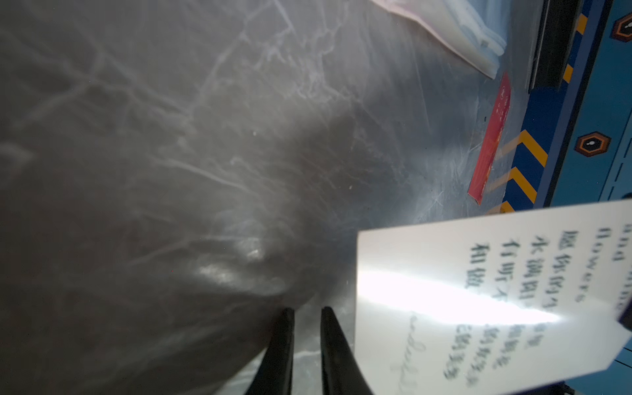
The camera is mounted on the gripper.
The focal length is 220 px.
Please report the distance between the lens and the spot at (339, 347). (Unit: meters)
~0.071 m
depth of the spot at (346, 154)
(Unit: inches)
~3.9 in
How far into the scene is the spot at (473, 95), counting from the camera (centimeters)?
~20.5 cm
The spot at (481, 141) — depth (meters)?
~0.259 m
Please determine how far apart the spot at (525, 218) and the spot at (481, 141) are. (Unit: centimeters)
~23.2 cm
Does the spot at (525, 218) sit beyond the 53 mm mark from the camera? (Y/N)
Y
